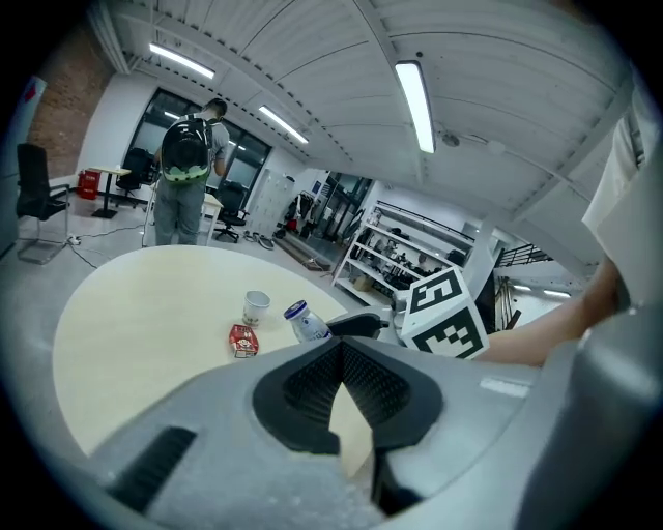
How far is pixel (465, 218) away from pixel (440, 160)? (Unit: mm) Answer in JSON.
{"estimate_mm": 5998}
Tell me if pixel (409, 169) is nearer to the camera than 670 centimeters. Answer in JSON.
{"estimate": true}
